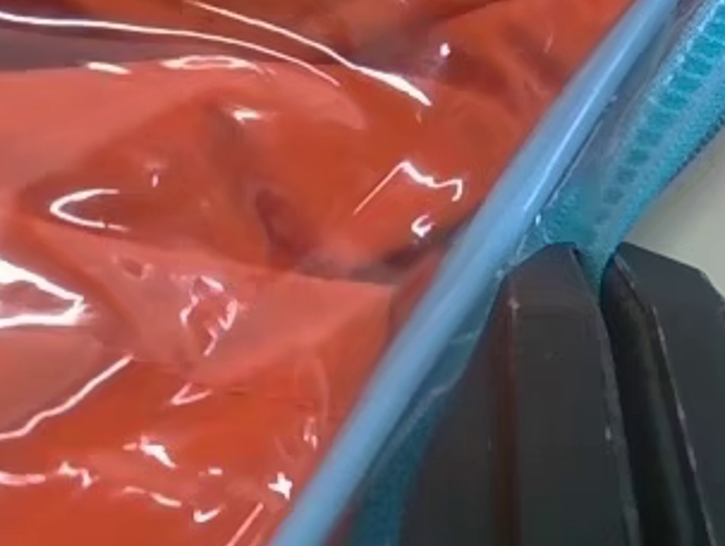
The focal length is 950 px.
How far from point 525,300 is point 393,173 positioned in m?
0.034

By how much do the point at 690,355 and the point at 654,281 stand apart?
10mm

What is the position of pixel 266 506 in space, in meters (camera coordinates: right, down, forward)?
(-0.008, 0.021, 0.086)

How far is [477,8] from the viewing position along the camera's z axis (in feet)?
0.365

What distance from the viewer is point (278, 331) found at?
0.096 m

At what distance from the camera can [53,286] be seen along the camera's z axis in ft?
0.324

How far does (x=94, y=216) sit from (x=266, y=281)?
0.019 meters

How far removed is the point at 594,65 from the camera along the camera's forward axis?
3.91 inches

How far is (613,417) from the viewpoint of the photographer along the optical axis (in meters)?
0.064

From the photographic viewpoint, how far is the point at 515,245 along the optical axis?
90 mm

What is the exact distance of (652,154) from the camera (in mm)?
97

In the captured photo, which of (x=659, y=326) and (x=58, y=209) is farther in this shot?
(x=58, y=209)

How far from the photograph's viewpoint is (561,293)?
0.075 m

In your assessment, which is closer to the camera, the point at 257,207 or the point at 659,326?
the point at 659,326

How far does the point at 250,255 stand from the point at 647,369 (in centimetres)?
4.7

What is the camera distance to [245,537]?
85 millimetres

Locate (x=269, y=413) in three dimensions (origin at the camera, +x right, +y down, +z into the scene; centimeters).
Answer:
(-0.8, 1.3, 9.1)

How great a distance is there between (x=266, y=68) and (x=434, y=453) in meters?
0.060

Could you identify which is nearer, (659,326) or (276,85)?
(659,326)

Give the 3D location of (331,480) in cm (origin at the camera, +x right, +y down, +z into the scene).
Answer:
(-0.2, 1.7, 8.0)

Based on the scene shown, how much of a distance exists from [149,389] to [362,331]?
0.021 meters
